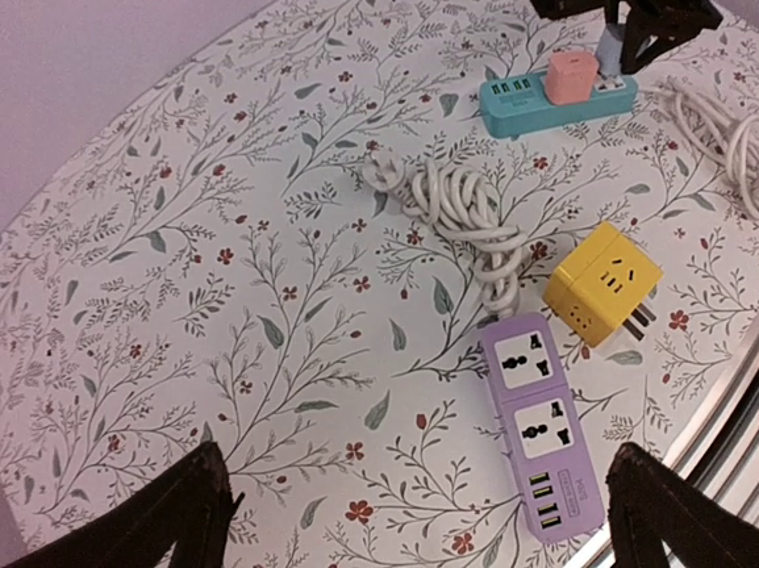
Prompt: Should someone push the pink plug leftward, as the camera sees it, to bring it within the gripper's reach?
Response: Yes.

Prompt: From the camera's perspective, if the gripper moves sideways to knock the teal power strip aside, is the gripper side farthest from the teal power strip its right or left?
Response: Left.

